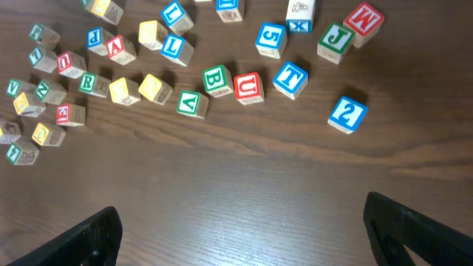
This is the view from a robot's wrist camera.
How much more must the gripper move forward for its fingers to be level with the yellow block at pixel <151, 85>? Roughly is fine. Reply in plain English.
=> The approach depth from the fingertips to the yellow block at pixel <151, 85> is about 26 centimeters.
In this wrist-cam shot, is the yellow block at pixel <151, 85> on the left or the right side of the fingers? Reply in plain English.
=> Relative to the end effector, the yellow block at pixel <151, 85> falls on the left.
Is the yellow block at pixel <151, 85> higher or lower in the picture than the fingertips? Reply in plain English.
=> The yellow block at pixel <151, 85> is higher in the picture.
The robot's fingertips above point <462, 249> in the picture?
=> Yes.
